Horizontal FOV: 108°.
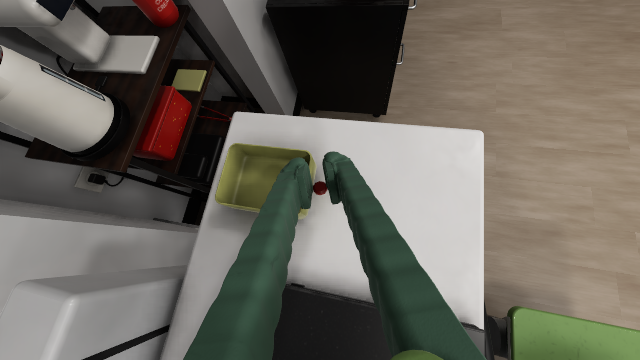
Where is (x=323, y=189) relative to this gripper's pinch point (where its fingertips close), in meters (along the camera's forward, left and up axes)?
(0.004, -0.006, -0.013)

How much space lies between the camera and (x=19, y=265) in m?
0.326

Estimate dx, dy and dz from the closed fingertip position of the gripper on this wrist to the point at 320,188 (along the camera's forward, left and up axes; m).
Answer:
(0.005, -0.003, -0.012)

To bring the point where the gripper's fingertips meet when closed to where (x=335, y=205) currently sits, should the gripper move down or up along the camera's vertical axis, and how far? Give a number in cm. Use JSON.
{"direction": "down", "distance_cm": 3.6}

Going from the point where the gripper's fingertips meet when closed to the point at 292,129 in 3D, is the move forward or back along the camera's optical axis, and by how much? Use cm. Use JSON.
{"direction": "forward", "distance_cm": 10.7}

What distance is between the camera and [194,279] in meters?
0.302

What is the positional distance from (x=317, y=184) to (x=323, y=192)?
11 millimetres

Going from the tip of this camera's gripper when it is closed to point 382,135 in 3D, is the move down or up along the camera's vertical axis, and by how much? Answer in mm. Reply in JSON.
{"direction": "up", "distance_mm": 56}

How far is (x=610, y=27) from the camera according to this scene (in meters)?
1.281

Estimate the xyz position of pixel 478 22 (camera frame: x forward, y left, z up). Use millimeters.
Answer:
(1416, -950, 944)

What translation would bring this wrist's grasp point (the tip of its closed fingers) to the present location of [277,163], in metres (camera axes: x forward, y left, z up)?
(0.093, 0.057, 0.019)

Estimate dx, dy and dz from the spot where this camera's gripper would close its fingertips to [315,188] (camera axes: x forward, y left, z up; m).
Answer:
(0.006, 0.002, -0.012)

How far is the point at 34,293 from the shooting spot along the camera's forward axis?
0.200m

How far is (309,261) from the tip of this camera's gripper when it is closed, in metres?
0.116

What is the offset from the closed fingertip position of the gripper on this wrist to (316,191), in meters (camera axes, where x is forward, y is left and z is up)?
(0.005, 0.001, -0.015)

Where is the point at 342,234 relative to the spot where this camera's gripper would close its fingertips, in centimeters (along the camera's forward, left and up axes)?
(5.6, -3.0, -7.0)

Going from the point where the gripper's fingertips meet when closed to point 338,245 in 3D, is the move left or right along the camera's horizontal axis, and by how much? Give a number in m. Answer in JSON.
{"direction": "right", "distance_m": 0.025}

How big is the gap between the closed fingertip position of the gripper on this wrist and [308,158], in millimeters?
77

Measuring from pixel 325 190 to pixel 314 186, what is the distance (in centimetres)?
1.2

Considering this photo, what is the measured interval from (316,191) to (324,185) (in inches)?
0.40
